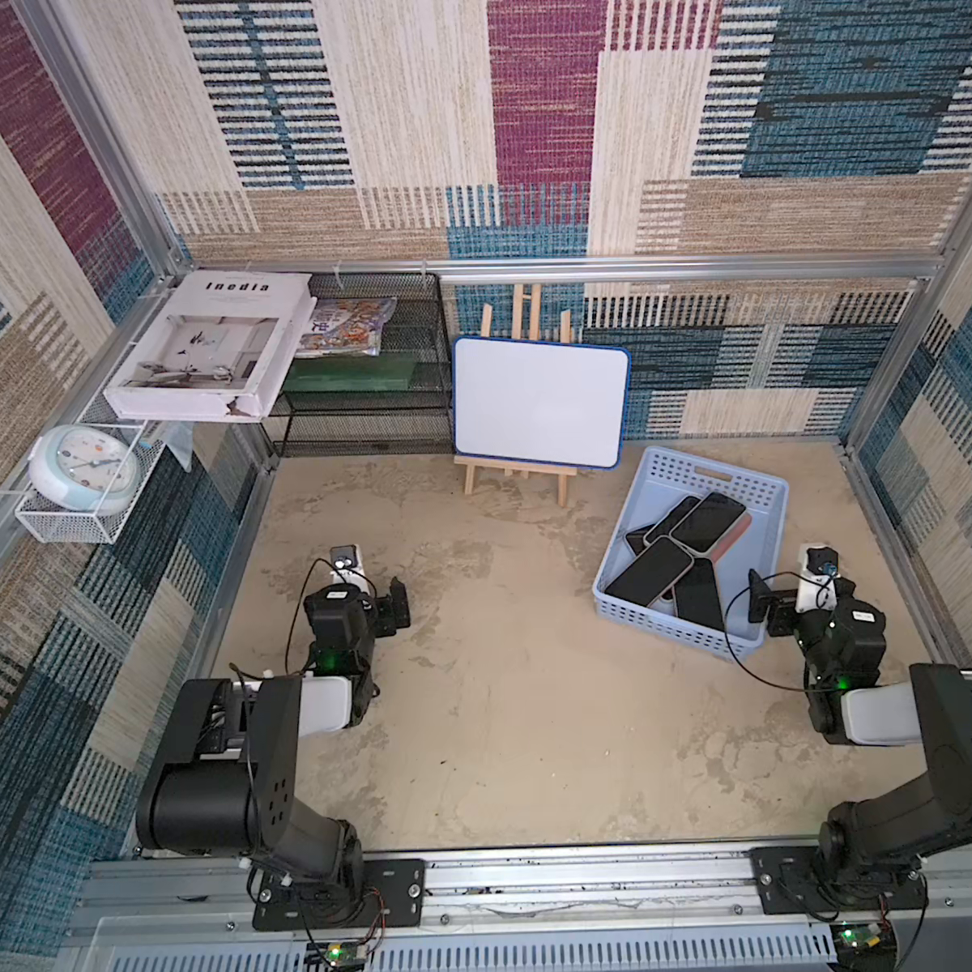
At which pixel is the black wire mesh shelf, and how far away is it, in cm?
(396, 402), 117.0 cm
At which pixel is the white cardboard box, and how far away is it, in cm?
(222, 344), 76.6 cm
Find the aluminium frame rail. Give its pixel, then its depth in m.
(662, 910), 0.738 m
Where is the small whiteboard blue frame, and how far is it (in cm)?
(560, 388), 139.2 cm
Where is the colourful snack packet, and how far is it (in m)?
(352, 327), 0.858 m
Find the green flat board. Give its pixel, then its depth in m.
(385, 372), 1.086 m
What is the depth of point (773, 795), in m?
0.822
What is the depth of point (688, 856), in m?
0.781
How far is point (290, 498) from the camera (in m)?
1.154
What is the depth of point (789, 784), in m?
0.830
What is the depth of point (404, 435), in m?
1.239
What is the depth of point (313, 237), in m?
0.926
